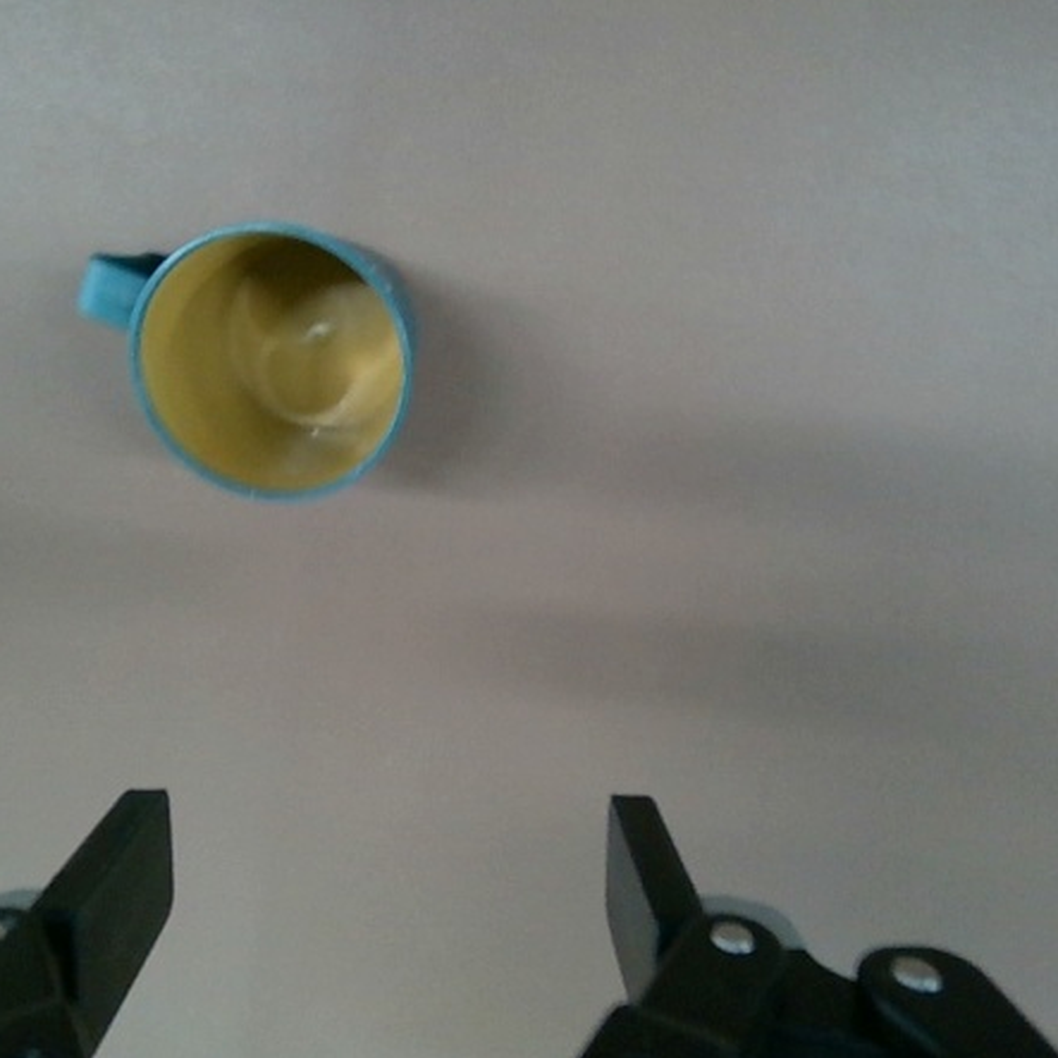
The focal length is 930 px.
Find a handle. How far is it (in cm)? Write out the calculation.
Pixel: (113, 280)
Endpoints: (87, 267), (138, 293)
Size in pixels = √((138 - 87)² + (293 - 267)²) = 57 px
Actual size ≈ 1.7 cm
Depth = focal length × actual size / size in pixels = 930 × 1.7 / 57 = 27.7 cm
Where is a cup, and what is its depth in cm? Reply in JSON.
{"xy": [273, 328], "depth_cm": 36.4}
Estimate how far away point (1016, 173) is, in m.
0.34
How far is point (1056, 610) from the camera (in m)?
0.39
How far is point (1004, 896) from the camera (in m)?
0.43
